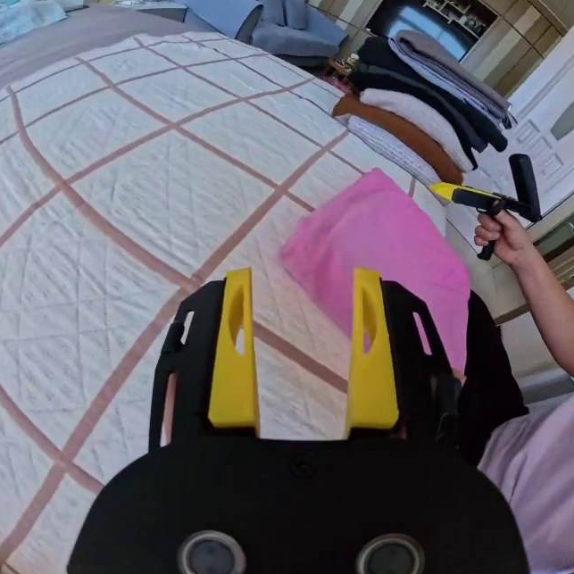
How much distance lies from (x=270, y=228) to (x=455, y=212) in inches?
94.07

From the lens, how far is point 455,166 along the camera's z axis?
0.47 metres

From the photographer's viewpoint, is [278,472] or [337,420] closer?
[278,472]

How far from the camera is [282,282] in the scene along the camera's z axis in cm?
25.5

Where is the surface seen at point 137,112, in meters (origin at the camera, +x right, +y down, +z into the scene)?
(-0.233, -0.263, 0.286)

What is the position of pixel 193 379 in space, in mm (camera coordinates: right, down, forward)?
(-29, 29, 73)

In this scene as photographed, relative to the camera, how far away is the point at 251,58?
0.56 m

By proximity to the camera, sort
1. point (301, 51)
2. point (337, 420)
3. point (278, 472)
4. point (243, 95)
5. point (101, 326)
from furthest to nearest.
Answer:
point (301, 51) → point (243, 95) → point (337, 420) → point (101, 326) → point (278, 472)

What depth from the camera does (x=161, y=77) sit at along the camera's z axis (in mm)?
355

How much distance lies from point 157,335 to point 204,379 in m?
0.14

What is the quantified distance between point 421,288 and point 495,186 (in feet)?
6.98

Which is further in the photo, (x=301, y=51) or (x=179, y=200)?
(x=301, y=51)

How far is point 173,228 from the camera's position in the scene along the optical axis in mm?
232

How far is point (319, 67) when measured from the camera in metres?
2.27

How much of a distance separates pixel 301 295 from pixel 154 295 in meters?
0.14

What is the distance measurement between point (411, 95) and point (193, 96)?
0.45 metres

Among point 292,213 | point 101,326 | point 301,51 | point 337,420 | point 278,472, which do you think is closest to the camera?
point 278,472

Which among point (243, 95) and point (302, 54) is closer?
point (243, 95)

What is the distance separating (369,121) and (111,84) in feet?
1.83

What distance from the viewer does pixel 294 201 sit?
31.8 cm

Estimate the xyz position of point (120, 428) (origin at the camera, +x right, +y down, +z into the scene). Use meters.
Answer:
(-0.123, 0.105, 0.144)

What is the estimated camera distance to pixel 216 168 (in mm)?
293

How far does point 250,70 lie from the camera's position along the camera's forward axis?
0.50 m
